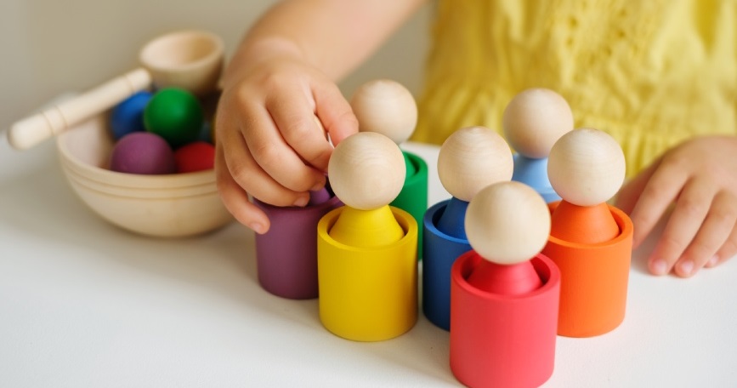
**Question:** How far is the wooden bowl from me, looking through this camera?
**Answer:** The camera is 26.3 inches from the wooden bowl.

**Question:** What's the distance from my viewpoint to the orange cup @ [592, 279]?
**Answer:** Roughly 22.8 inches from the viewpoint.

**Question:** i need the depth for the purple cup @ [291, 248]
**Answer:** About 24.7 inches from the camera.

**Question:** What's the z-distance of the yellow cup @ [368, 283] from the camera?
**Answer:** The depth is 23.0 inches.

**Question:** Tell me which of pixel [281, 127] and pixel [631, 99] is more distant from the lens.
**Answer:** Pixel [631, 99] lies farther out.

**Question:** Depth reading at pixel [138, 191]?
**Answer:** Estimated at 26.3 inches.

**Question:** how about pixel [581, 248], is it farther than 50 inches from the camera
**Answer:** no

